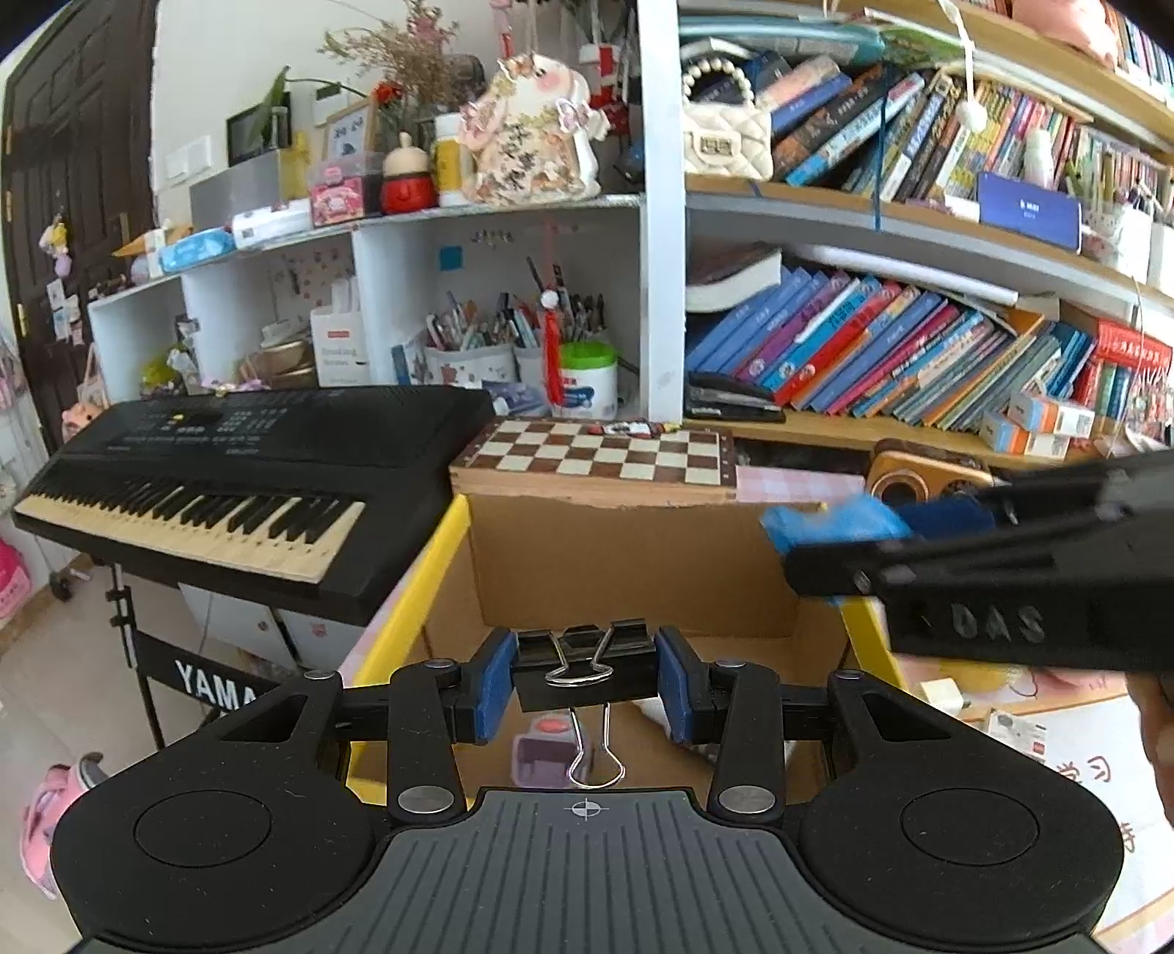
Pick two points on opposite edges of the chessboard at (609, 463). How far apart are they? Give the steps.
True size ≈ 27.9 cm
Edge pixels: (462, 453), (735, 473)
Apparent size = √((735 − 462)² + (473 − 453)²) = 274 px
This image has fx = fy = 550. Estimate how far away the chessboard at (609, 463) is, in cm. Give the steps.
Distance from the camera = focal length × true size / apparent size = 550 × 27.9 / 274 = 56.0 cm
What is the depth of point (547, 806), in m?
0.059
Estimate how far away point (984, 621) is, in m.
0.082
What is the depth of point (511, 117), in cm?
46.8
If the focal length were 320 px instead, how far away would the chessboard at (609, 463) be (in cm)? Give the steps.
Distance from the camera = focal length × true size / apparent size = 320 × 27.9 / 274 = 32.6 cm
